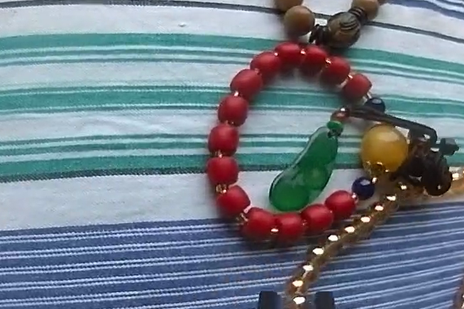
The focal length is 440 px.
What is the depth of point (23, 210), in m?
0.111
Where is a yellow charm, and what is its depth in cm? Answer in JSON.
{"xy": [384, 148], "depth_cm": 14.4}
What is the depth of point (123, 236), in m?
0.121
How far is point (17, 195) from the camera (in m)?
0.111
